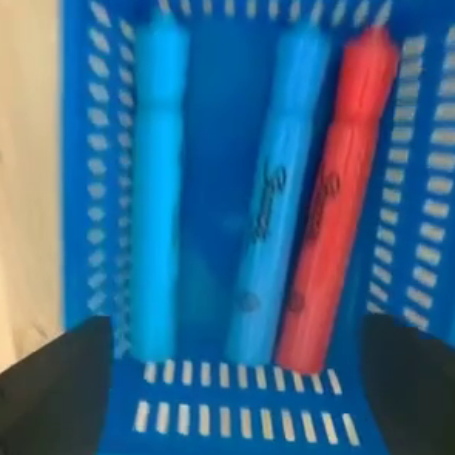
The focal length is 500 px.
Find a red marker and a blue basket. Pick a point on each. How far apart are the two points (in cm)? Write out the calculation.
Red marker: at (335, 193), depth ~ 17.1 cm
Blue basket: at (296, 438), depth ~ 16.4 cm
Offset across the image ~ 8.3 cm
Depth offset = 17.1 - 16.4 = 0.7 cm
Distance = sqrt(offset across the image**2 + depth offset**2) = sqrt(8.3**2 + 0.7**2) = 8.3 cm
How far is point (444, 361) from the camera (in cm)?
8.0
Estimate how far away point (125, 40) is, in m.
0.160
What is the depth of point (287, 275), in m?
0.186
